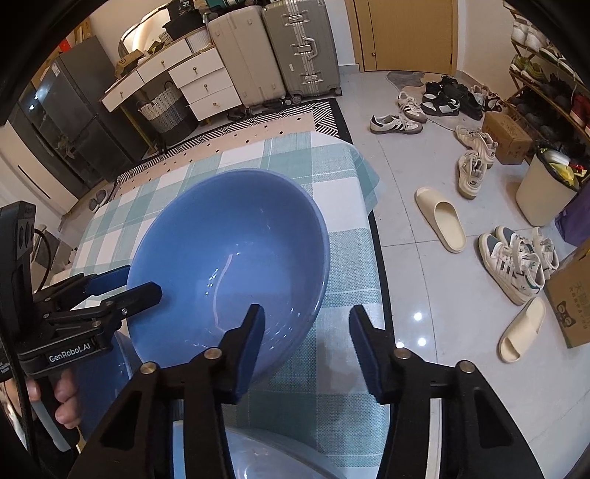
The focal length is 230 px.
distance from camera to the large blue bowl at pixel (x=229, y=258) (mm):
217
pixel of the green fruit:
no green fruit in view
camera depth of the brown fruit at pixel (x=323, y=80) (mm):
no brown fruit in view
